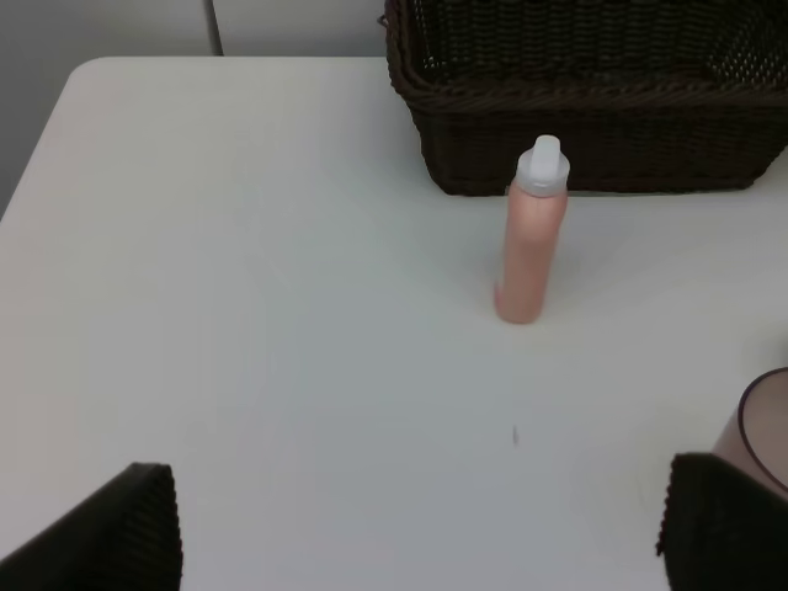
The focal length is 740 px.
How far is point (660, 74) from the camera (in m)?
0.62
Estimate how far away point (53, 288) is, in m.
0.48
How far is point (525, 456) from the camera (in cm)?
40.6
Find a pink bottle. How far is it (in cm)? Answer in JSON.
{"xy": [533, 233], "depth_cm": 40.6}
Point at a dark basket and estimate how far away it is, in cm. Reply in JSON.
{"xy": [591, 99], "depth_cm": 45.9}
